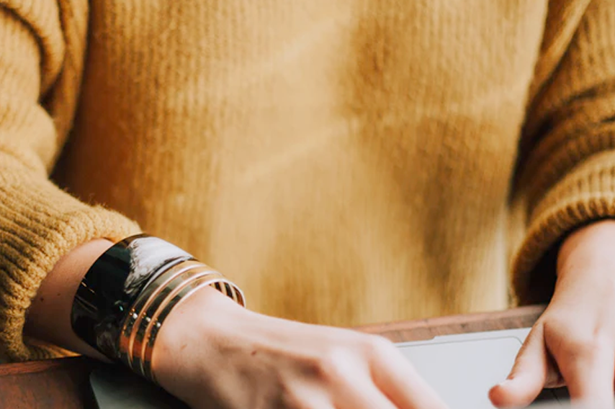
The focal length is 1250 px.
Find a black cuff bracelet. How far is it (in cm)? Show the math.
Position in the image: (119, 288)
Edge pixels: (80, 337), (158, 238)
Span in pixels = √((158 - 80)² + (337 - 238)²) = 126 px
True span ≈ 6.7 cm
Distance = focal length × true span / span in pixels = 1250 × 6.7 / 126 = 66.5 cm
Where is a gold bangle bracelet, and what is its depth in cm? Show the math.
Position in the image: (162, 307)
Edge pixels: (119, 356), (208, 267)
Span in pixels = √((208 - 119)² + (356 - 267)²) = 126 px
True span ≈ 6.6 cm
Distance = focal length × true span / span in pixels = 1250 × 6.6 / 126 = 65.5 cm
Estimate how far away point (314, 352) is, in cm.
61.4
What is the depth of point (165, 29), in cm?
84.8
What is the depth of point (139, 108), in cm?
87.5
